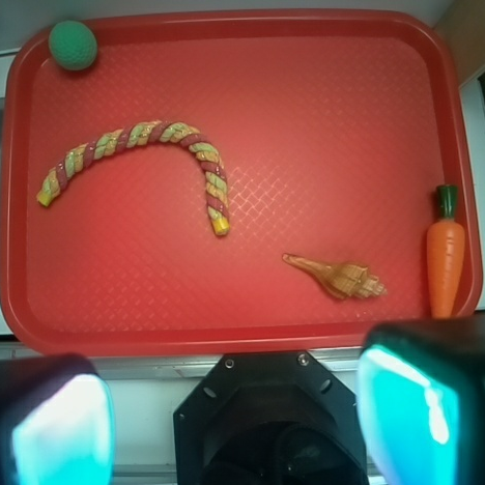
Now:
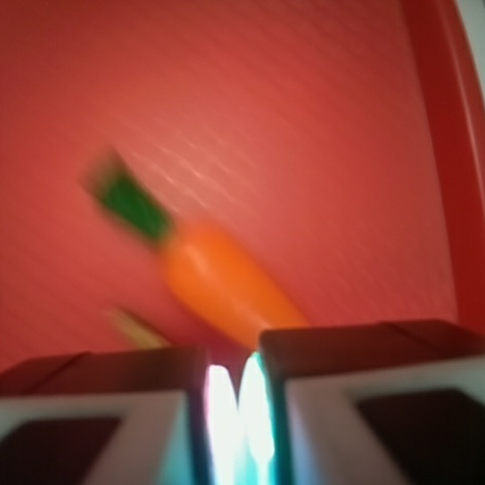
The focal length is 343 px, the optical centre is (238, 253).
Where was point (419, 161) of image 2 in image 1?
[431, 176]
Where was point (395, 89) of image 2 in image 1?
[420, 139]
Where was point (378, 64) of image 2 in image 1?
[412, 125]
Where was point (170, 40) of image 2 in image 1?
[308, 110]
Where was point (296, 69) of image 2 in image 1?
[370, 127]
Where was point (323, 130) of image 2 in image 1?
[382, 158]
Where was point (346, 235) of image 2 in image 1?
[391, 211]
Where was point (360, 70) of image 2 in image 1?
[402, 129]
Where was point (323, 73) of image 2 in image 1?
[383, 129]
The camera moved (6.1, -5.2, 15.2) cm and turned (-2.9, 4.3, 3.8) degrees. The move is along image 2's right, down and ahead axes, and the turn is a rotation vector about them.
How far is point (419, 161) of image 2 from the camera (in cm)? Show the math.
Same point in image 1: (431, 176)
Lens distortion: too large to triangulate
Depth ≈ 15.5 cm
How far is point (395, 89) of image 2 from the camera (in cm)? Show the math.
Same point in image 1: (420, 139)
Lens distortion: too large to triangulate
Depth ≈ 15.5 cm
